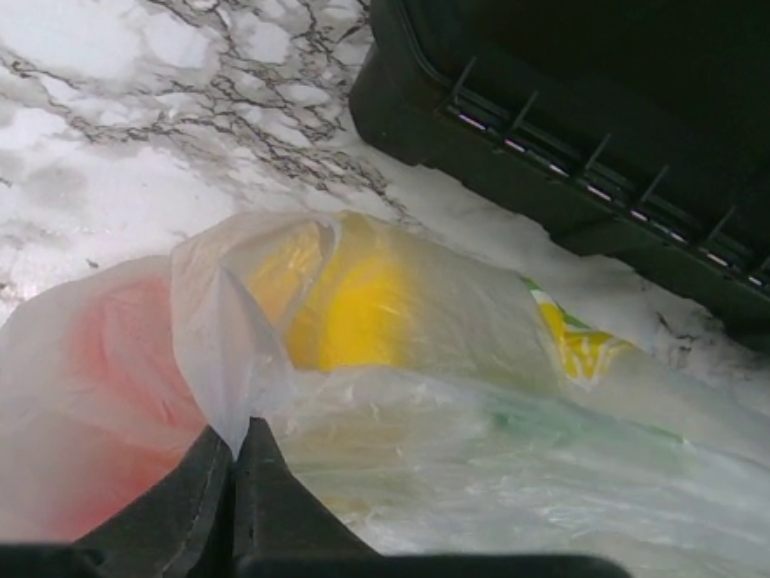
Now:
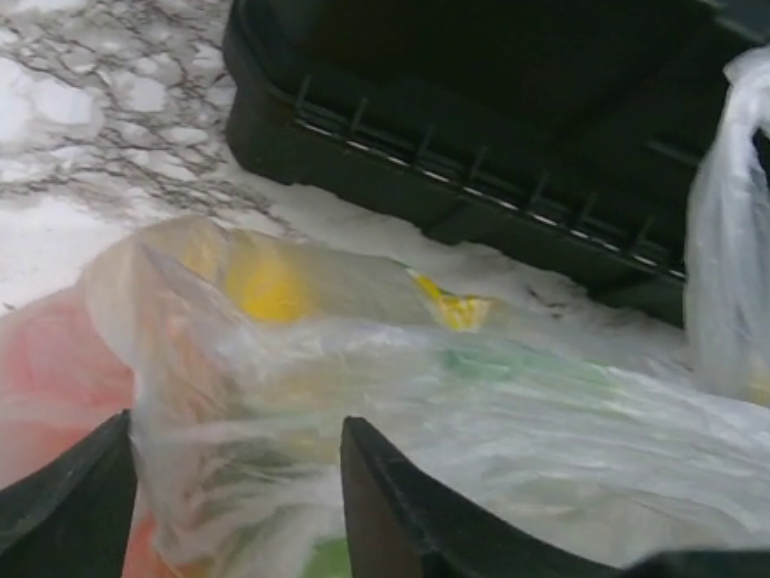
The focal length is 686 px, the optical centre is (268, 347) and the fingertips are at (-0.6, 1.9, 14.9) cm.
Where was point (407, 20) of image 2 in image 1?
[619, 10]
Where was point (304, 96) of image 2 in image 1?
[463, 82]
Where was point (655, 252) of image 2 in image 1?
out of view
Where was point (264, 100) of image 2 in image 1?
[414, 78]
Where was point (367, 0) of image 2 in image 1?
out of view
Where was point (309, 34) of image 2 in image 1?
[487, 11]
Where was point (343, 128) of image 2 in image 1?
[501, 123]
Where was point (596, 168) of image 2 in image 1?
out of view
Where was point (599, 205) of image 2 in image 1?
out of view
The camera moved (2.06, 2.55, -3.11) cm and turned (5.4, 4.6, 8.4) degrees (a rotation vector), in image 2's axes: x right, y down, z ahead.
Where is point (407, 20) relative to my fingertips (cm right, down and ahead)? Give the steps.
Match in image 1: (619, 10)
Lens distortion: small
With the camera's turn undone = (619, 10) rotated by (-5.4, -4.6, -8.4) degrees = (496, 57)
Disparity in x = 496 - 407 = 89 px
Pixels from centre = 496 - 268 = 228 px
Depth = (focal length × move right - pixels from centre × move ahead) / disparity = (686 × 2.06 - 228 × (-3.11)) / 89 = (1413.16 - (-709.08)) / 89 = 2122.24 / 89 = 23.8 cm
Right of the camera ≈ 4.9 cm
Down from the camera ≈ -11.5 cm
From the fingertips = (right, down, depth) - fingertips = (4.9, -11.5, 23.8) - (-0.6, 1.9, 14.9) = (5.5, -13.4, 8.9) cm
Between the fingers? no
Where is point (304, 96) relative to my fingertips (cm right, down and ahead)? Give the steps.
Match in image 1: (463, 82)
Lens distortion: small
With the camera's turn undone = (463, 82) rotated by (-5.4, -4.6, -8.4) degrees = (366, 137)
Disparity in x = 366 - 304 = 62 px
Pixels from centre = 366 - 268 = 98 px
Depth = (focal length × move right - pixels from centre × move ahead) / disparity = (686 × 2.06 - 98 × (-3.11)) / 62 = (1413.16 - (-304.78)) / 62 = 1717.94 / 62 = 27.7 cm
Right of the camera = (x - centre x) × depth / focal length = (304 - 268) × 27.7 / 686 = 1.5 cm
Down from the camera = (y - centre y) × depth / focal length = (96 - 347) × 27.7 / 686 = -10.1 cm
From the fingertips = (right, down, depth) - fingertips = (1.5, -10.1, 27.7) - (-0.6, 1.9, 14.9) = (2.1, -12.0, 12.8) cm
Between the fingers? no
